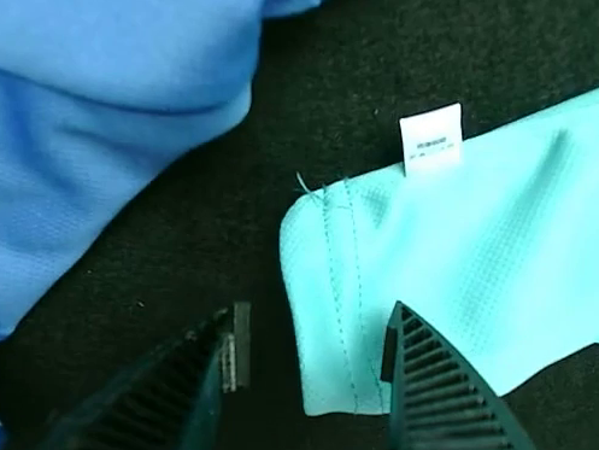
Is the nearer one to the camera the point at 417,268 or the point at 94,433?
the point at 94,433

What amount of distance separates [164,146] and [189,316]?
0.204ft

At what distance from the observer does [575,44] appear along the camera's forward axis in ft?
0.507

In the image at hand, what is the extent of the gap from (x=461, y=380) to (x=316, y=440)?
0.121 m

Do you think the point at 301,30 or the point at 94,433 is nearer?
the point at 94,433

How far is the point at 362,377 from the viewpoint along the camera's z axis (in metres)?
0.161

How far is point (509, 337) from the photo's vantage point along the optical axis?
0.159 meters

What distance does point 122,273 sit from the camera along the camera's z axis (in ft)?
0.579

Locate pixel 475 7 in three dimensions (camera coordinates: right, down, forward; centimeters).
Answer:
(4.8, -5.9, 15.0)

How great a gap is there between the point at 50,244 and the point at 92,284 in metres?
0.022

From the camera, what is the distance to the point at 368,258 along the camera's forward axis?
15.6cm

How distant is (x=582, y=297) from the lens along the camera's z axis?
0.544 ft

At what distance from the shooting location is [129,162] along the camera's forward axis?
0.153 meters

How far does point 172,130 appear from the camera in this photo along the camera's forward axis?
14.7cm

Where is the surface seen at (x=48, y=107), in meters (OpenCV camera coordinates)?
(-0.066, -0.031, 0.145)

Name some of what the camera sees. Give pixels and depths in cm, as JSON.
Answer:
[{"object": "teal shirt", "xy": [497, 252], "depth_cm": 16.0}]

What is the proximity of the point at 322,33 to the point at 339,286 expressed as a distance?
2.78 inches
